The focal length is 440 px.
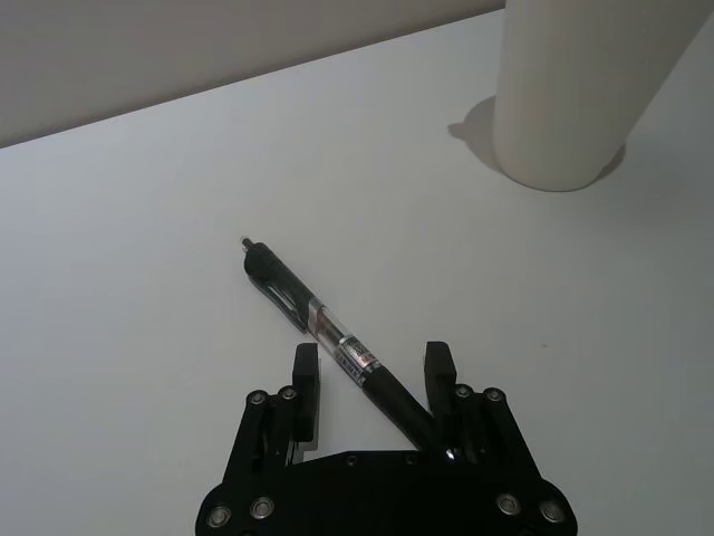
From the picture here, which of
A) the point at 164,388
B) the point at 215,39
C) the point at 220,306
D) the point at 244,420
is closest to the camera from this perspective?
the point at 244,420

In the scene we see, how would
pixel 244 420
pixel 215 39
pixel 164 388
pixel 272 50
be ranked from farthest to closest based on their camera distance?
pixel 272 50
pixel 215 39
pixel 164 388
pixel 244 420

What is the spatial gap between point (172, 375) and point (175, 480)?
42mm

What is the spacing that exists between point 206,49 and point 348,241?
0.607 ft

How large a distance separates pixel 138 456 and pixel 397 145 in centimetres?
20.7

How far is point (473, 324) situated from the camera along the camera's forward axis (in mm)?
189

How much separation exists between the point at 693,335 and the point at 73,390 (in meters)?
0.26

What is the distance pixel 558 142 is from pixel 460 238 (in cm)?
6.4

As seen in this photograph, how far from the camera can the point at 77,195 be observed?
0.823ft

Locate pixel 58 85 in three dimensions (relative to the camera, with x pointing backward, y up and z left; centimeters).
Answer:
(-27.5, 11.7, 18.8)

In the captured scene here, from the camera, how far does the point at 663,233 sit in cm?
21.4

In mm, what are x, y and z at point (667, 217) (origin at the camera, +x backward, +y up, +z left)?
(-220, 27, -158)

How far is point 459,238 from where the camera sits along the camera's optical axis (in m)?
0.22

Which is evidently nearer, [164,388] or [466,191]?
[164,388]

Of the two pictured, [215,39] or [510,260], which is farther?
[215,39]

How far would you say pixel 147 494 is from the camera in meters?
0.15

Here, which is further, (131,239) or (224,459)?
(131,239)

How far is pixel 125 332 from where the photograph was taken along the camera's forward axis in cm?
19.6

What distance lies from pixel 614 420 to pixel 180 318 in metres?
0.18

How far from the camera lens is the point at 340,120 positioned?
0.932 ft

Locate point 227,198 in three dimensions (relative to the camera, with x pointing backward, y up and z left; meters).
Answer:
(-0.245, 0.040, 0.072)

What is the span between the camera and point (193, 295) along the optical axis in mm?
206

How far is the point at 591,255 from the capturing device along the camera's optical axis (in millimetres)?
208
